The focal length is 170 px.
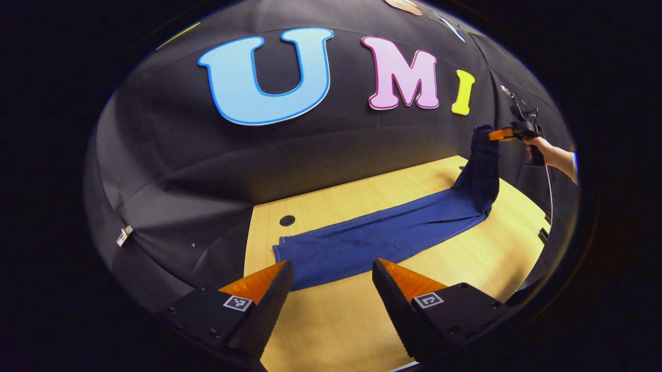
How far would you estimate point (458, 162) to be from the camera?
0.67 metres

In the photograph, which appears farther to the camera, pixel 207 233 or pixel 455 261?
pixel 207 233

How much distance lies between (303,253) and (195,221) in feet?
1.31

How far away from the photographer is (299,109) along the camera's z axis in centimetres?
33.5

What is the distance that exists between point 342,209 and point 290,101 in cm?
37.7

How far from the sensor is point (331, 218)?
482 millimetres

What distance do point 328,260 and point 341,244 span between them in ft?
0.20

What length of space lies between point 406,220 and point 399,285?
1.207 feet

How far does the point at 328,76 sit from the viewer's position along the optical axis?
0.30m

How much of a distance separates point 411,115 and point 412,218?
37.6 centimetres

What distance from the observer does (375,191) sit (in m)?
0.57

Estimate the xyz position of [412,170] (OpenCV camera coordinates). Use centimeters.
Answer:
(35.9, -9.3, 65.5)

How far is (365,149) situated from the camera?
508mm

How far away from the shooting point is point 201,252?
1.426 feet

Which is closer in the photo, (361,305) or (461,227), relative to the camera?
(361,305)

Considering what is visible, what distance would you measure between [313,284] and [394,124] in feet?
1.80

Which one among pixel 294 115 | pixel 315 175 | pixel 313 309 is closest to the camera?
pixel 313 309

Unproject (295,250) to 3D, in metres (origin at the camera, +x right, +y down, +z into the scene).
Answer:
(-0.086, 0.173, 0.380)

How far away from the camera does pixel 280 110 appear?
12.65 inches

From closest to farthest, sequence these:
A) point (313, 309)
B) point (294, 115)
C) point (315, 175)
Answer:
point (313, 309)
point (294, 115)
point (315, 175)

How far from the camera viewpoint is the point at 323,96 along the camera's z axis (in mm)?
334

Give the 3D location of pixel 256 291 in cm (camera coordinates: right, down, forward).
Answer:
(-4.8, 7.6, 8.1)

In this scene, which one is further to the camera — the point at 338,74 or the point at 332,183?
the point at 332,183
